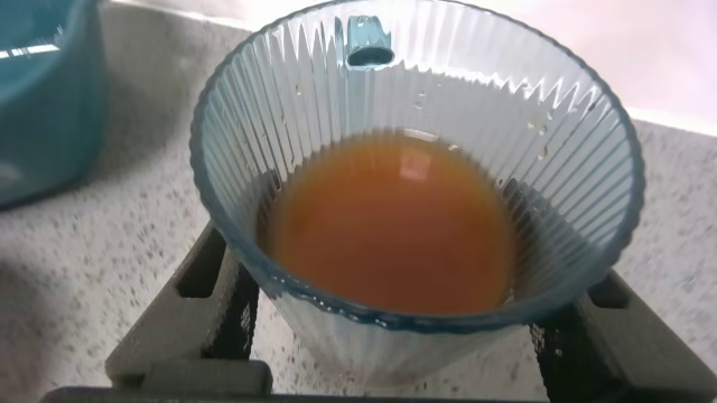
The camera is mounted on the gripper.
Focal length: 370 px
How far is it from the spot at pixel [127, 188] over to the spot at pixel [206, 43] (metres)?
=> Approximately 0.150 metres.
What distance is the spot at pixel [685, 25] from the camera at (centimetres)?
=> About 21.3 centimetres.
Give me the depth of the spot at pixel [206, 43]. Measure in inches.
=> Depth: 11.9 inches.
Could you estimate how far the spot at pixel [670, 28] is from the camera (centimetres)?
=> 21.7 centimetres.
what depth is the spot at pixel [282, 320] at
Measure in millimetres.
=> 179 millimetres from the camera.
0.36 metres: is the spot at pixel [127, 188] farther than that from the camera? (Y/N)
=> N.
